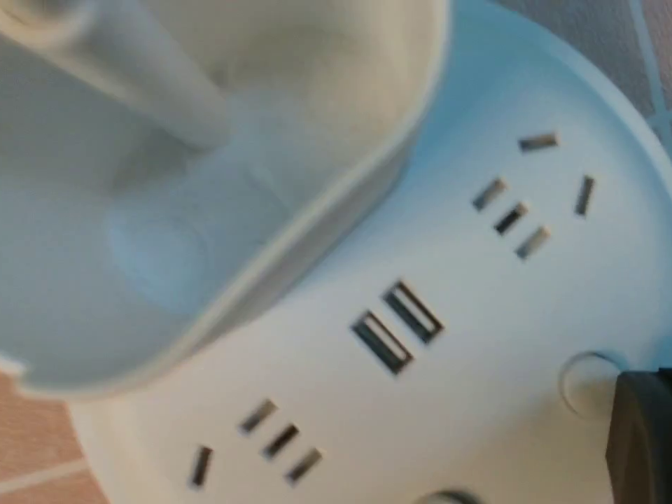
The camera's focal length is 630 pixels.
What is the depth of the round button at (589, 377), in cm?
11.5
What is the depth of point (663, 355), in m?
0.115
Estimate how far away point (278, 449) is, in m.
0.111
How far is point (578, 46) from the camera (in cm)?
14.0
